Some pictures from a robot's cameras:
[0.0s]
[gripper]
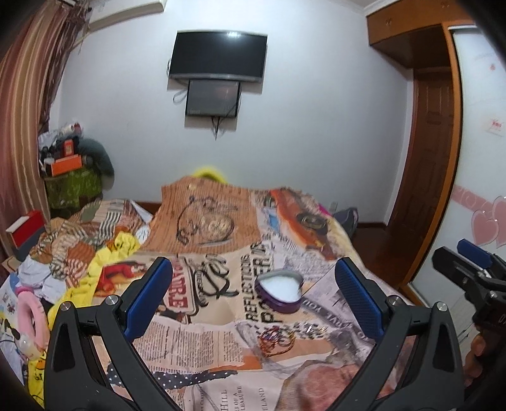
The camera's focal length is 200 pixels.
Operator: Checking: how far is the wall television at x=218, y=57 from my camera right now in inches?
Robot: Roughly 45.4 inches from the viewpoint.
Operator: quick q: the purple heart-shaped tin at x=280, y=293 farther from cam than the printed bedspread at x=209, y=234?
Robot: no
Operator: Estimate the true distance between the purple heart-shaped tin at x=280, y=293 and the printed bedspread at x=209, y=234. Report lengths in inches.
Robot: 15.6 inches
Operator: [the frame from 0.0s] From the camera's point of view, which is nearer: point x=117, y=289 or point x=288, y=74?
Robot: Point x=117, y=289 sits closer.
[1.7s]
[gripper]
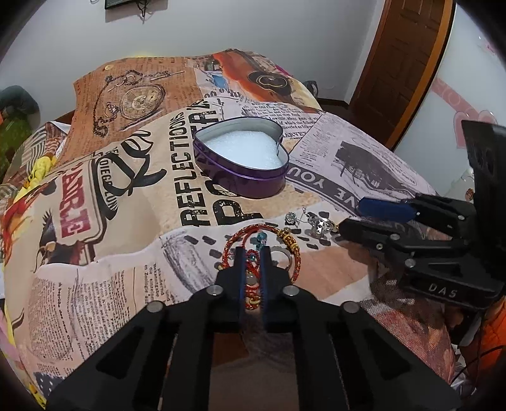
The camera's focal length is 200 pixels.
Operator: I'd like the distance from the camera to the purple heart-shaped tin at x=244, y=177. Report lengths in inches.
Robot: Approximately 6.6 inches.
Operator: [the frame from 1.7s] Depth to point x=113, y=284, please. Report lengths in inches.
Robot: The depth is 4.3 inches.
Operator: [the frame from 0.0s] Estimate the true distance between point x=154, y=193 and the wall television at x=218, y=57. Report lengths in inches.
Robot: approx 49.7 inches
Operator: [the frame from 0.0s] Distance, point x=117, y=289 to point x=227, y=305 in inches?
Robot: They're about 9.1 inches apart.
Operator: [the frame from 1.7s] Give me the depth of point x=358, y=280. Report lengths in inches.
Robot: Around 4.7 inches.
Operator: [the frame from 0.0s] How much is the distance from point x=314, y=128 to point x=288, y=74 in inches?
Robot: approx 20.9 inches
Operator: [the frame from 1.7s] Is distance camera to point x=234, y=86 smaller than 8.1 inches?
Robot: no
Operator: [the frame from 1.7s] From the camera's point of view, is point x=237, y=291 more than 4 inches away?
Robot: no
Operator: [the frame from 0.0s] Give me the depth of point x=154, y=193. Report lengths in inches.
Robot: Estimated at 61.7 inches.
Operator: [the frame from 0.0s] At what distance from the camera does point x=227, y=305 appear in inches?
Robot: Roughly 12.7 inches.
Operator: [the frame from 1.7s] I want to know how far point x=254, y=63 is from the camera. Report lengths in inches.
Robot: Roughly 23.4 inches from the viewpoint.
